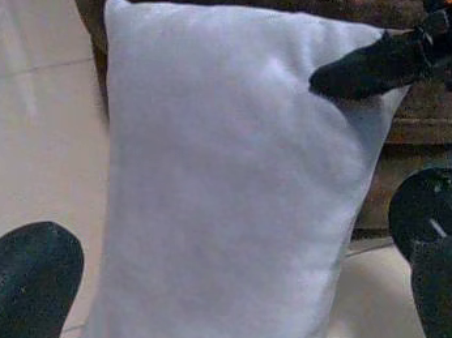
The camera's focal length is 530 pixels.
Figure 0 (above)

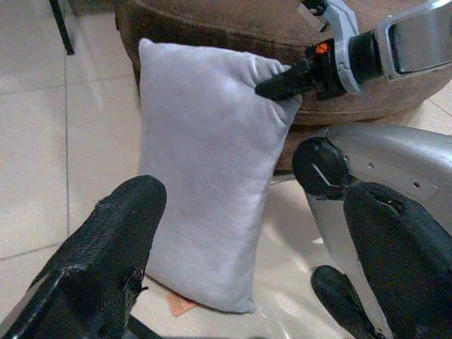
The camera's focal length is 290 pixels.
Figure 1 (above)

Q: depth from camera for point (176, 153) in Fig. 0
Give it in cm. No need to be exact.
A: 42
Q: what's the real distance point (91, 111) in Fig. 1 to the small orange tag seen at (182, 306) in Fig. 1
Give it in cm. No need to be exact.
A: 59
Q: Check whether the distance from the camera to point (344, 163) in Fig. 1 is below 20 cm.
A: No
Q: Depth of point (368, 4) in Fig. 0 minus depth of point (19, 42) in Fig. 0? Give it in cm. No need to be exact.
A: -58
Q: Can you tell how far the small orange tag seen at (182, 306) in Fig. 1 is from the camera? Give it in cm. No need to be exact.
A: 54
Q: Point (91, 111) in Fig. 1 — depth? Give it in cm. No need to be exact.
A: 82
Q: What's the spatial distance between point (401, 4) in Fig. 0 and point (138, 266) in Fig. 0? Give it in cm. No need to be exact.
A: 31
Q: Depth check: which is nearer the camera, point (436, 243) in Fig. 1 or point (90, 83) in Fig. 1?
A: point (436, 243) in Fig. 1
